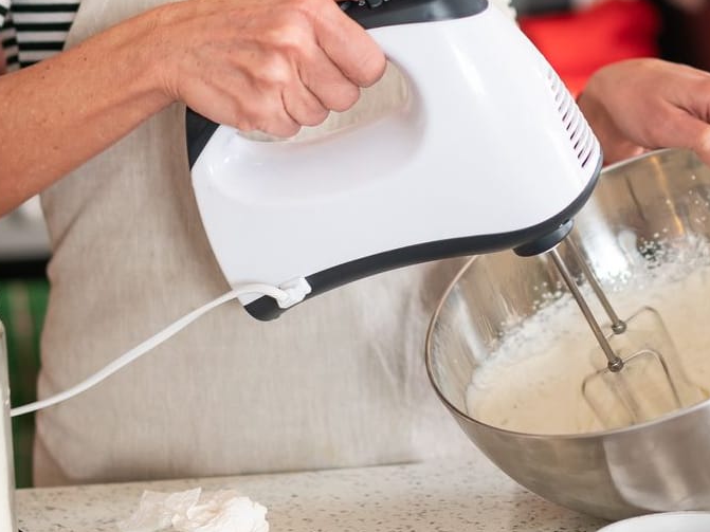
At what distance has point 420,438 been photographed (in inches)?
53.7

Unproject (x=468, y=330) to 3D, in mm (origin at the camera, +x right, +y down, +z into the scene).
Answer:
(79, 45, 1176)

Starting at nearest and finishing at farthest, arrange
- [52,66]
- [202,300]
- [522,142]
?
[522,142]
[52,66]
[202,300]

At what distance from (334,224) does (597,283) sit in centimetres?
21

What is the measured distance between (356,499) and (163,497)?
0.44 ft

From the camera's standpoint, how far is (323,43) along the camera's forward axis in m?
0.96

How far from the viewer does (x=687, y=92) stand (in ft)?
3.87

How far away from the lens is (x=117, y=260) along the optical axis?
133cm

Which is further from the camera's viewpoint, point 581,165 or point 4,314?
point 4,314

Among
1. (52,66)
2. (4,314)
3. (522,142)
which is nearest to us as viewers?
(522,142)

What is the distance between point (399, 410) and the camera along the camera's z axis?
1.36 m

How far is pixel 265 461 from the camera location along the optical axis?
136 cm

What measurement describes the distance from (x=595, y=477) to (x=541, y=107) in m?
0.22

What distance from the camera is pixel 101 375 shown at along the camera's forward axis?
975mm

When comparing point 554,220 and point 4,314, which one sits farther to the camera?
point 4,314

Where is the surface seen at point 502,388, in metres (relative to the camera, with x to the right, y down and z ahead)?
(0.10, 0.08, 1.16)

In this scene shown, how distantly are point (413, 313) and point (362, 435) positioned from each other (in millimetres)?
107

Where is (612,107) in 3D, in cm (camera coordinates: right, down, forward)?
(19, -12, 125)

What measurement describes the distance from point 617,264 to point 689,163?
9 cm

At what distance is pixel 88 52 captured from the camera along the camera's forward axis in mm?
1108

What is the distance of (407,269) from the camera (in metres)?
1.35

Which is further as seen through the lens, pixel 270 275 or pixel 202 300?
pixel 202 300

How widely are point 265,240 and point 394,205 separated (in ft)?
0.30
